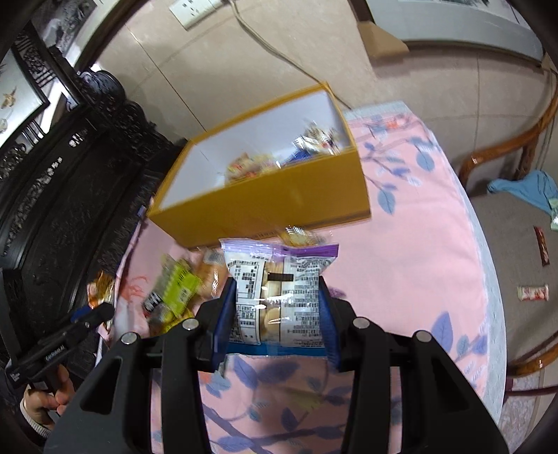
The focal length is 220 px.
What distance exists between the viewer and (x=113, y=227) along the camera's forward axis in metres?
0.439

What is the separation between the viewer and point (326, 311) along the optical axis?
0.088m

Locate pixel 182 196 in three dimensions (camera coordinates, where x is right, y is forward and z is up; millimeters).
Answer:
(-188, 390, 60)

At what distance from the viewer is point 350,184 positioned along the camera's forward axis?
0.744 feet

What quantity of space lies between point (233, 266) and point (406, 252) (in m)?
0.212

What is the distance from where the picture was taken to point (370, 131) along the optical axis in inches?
15.00

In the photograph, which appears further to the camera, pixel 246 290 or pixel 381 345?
pixel 246 290

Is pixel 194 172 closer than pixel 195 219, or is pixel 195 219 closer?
pixel 195 219

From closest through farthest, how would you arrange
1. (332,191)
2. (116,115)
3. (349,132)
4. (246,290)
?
(246,290)
(349,132)
(332,191)
(116,115)

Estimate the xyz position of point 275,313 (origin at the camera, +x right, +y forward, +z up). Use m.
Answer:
(-0.002, 0.102, -0.043)

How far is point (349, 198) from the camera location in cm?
24.6

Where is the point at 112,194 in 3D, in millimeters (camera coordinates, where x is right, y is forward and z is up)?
(-450, 452, 88)

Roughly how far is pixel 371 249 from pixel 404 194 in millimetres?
100

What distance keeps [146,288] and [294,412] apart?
15.35 inches

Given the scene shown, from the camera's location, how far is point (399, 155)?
1.024 feet

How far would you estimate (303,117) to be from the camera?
38.0 centimetres

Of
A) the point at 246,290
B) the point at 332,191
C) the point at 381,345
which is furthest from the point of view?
the point at 332,191

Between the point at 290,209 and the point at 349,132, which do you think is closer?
the point at 349,132

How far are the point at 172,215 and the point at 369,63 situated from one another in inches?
19.97

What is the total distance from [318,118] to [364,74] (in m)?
0.182

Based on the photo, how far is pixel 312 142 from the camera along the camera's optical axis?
34.1 centimetres

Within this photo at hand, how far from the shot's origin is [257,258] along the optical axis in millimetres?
119

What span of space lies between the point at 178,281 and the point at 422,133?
0.499m
